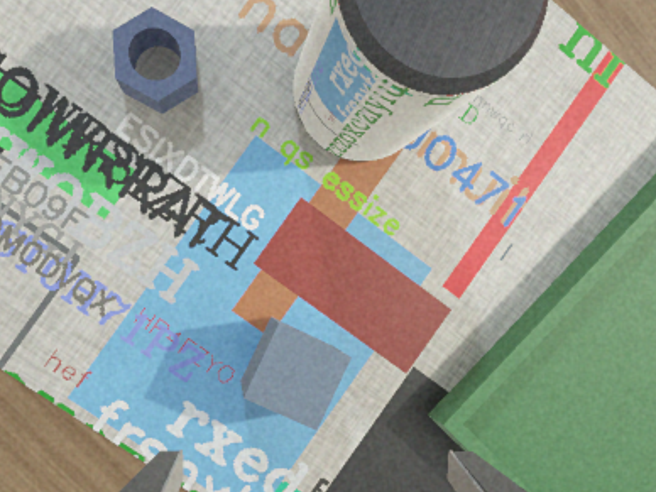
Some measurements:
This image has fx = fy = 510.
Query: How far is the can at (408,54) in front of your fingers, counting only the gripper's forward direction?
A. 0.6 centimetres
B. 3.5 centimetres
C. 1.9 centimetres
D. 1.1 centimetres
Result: B
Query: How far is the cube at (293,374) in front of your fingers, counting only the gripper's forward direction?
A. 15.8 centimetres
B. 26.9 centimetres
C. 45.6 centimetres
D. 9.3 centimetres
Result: D
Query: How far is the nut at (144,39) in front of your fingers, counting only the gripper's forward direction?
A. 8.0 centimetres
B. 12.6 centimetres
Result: B
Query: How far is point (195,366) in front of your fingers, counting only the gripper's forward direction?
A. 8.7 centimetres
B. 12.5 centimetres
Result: B
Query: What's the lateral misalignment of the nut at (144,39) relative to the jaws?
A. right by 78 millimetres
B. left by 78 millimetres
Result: B
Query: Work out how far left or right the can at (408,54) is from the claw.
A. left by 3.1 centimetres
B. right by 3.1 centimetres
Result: B
